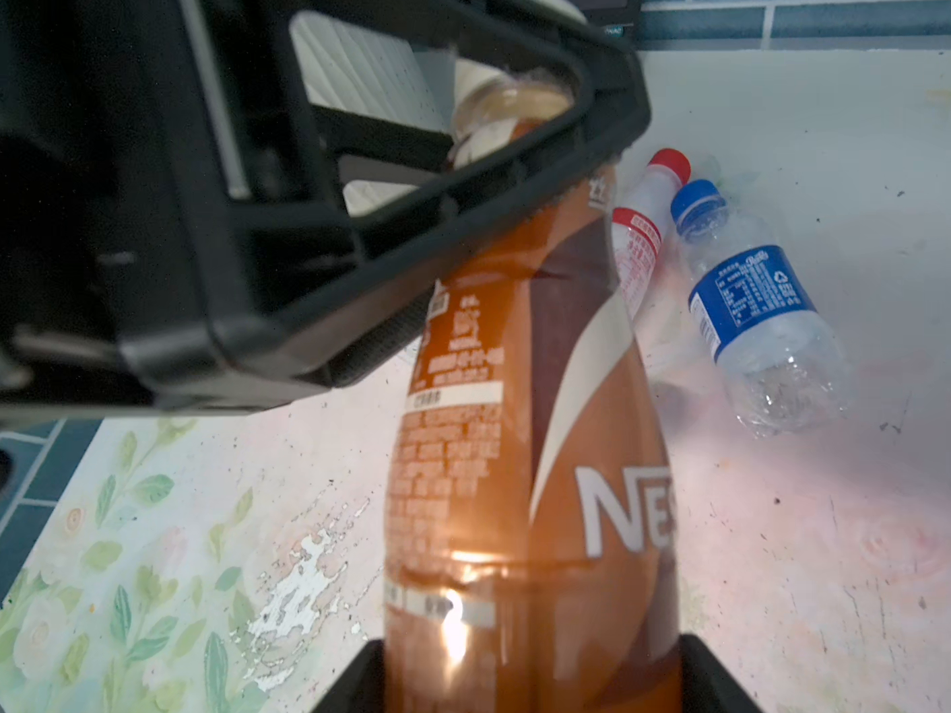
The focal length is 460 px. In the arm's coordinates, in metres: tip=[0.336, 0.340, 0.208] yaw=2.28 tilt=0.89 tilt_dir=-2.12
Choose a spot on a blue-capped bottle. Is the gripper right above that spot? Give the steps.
Blue-capped bottle: pixel (772, 343)
Where the gripper would land: (521, 661)
Offset right in the image ≈ 0.083 m
Offset up in the image ≈ 0.118 m
Image right, in the arm's axes = (cos(yaw), sin(yaw)) = (cos(2.28), sin(2.28)) = (-0.651, 0.759)
Image up, in the arm's axes = (-sin(yaw), cos(yaw)) = (-0.759, -0.651)
Move = offset right * image right + offset up * image up = 0.083 * (-0.651, 0.759) + 0.118 * (-0.759, -0.651) = (-0.144, -0.014) m
Target = tip + move = (0.336, 0.340) + (-0.144, -0.014) = (0.192, 0.326) m
Distance to move = sqrt((-0.144)^2 + (-0.014)^2) = 0.145 m
Lined up (within 0.02 m)? 0.145 >= 0.02, so no
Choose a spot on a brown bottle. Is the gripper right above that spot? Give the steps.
Brown bottle: pixel (530, 528)
Where the gripper would land: (521, 661)
Offset right in the image ≈ 0.015 m
Offset up in the image ≈ 0.020 m
Image right, in the arm's axes = (cos(yaw), sin(yaw)) = (cos(2.28), sin(2.28)) = (-0.651, 0.759)
Image up, in the arm's axes = (-sin(yaw), cos(yaw)) = (-0.759, -0.651)
Move = offset right * image right + offset up * image up = 0.015 * (-0.651, 0.759) + 0.020 * (-0.759, -0.651) = (-0.025, -0.002) m
Target = tip + move = (0.336, 0.340) + (-0.025, -0.002) = (0.311, 0.338) m
Distance to move = sqrt((-0.025)^2 + (-0.002)^2) = 0.025 m
Lined up (within 0.02 m)? 0.025 >= 0.02, so no
